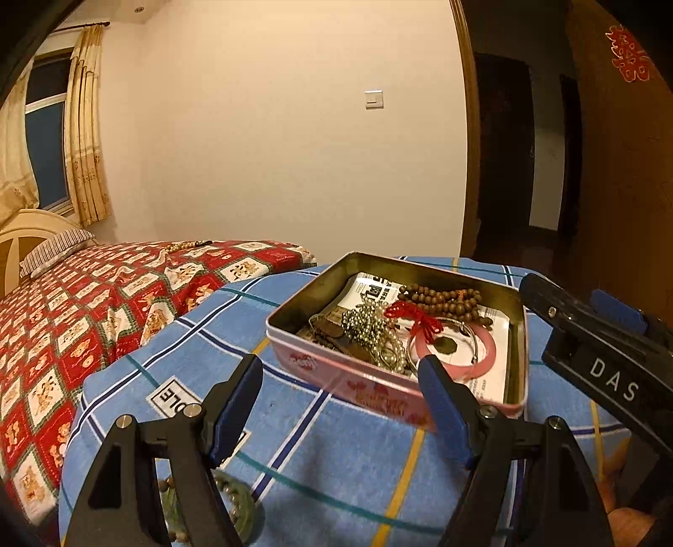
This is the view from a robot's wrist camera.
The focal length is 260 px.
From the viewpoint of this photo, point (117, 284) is 37.7 cm away.
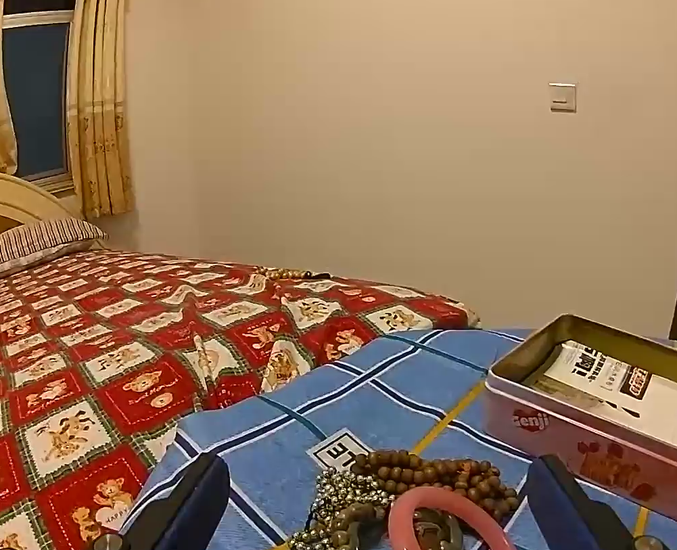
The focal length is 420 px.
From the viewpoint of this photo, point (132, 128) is 198.3 cm away.
